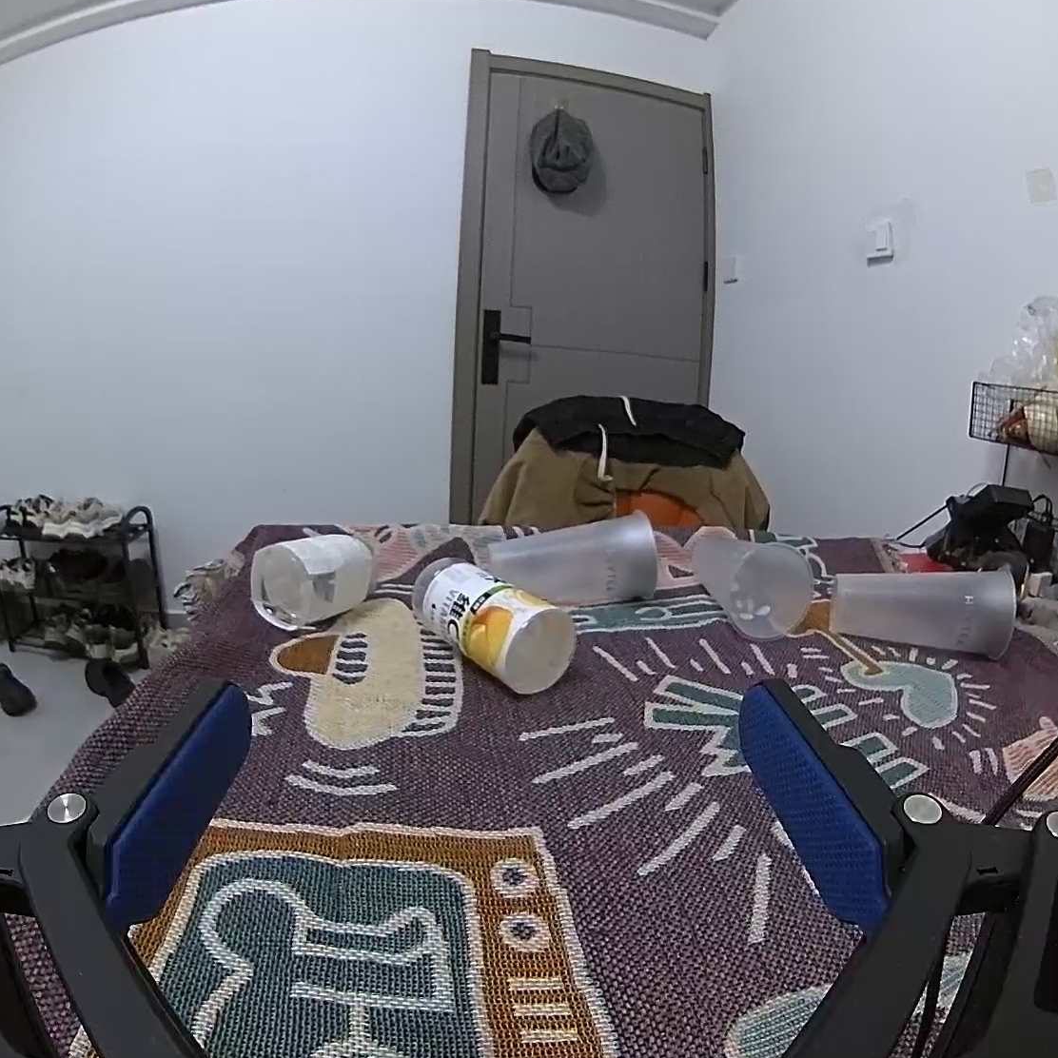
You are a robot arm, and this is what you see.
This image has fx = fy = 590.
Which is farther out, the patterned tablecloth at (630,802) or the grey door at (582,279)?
the grey door
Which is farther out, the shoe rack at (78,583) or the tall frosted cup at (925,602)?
the shoe rack
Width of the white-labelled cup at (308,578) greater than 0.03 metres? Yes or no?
yes
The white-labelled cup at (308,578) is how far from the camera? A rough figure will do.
approximately 0.43 metres
